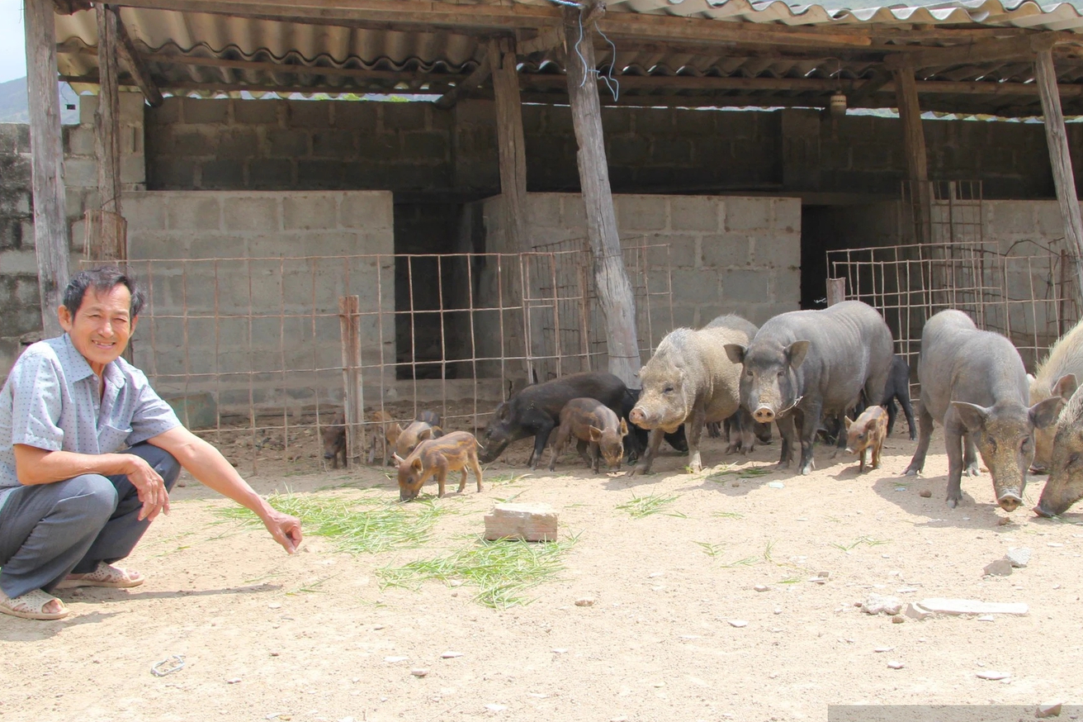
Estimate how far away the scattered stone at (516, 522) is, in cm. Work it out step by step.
Edges: (485, 522), (557, 522)
True size ≈ 34.9 cm
Apparent size = 557 - 485 = 72 px
Focal length ≈ 1140 px
Depth = focal length · true size / apparent size = 1140 · 34.9 / 72 = 552.6 cm
